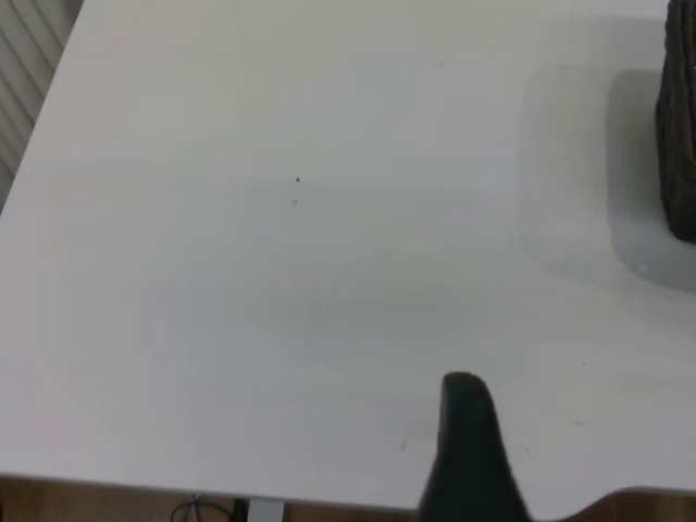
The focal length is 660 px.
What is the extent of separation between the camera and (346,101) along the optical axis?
54.7 cm

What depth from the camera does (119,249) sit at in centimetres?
48.5

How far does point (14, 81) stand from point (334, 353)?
44.2 centimetres

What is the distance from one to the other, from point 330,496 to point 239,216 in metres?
0.21

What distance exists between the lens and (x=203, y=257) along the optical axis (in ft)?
1.58

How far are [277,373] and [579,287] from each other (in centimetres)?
21.8

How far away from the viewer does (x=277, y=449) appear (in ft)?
1.38

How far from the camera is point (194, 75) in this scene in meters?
0.56

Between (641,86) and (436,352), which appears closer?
(436,352)

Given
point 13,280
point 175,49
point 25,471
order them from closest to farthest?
1. point 25,471
2. point 13,280
3. point 175,49

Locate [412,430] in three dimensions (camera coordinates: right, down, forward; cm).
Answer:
(3.6, 10.3, 42.4)

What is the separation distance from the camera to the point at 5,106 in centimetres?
64.7

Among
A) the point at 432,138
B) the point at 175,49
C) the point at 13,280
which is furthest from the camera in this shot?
the point at 175,49

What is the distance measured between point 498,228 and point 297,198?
15.2 cm

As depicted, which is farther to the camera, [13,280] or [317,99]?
[317,99]

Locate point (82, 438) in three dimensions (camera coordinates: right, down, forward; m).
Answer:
(-0.172, 0.107, 0.423)

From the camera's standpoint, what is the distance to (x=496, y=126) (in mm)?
537

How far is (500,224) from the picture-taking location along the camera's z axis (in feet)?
1.62

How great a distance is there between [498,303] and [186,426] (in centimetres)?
22.4

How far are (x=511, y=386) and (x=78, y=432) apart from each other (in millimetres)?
279

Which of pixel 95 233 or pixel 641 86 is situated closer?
pixel 95 233

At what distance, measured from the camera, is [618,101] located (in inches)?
21.61

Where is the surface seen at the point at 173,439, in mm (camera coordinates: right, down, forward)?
(-115, 108, 422)
